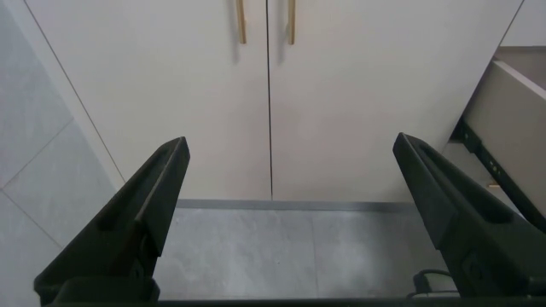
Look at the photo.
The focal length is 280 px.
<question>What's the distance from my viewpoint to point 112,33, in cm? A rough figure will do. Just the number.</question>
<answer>44</answer>
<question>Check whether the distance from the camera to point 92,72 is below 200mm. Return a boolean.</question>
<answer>False</answer>
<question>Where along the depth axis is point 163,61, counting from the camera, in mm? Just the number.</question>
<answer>474</answer>
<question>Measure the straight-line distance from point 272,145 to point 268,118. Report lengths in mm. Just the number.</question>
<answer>74</answer>
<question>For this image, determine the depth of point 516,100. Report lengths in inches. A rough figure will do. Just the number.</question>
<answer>17</answer>
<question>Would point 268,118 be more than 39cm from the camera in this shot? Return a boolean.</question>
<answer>True</answer>
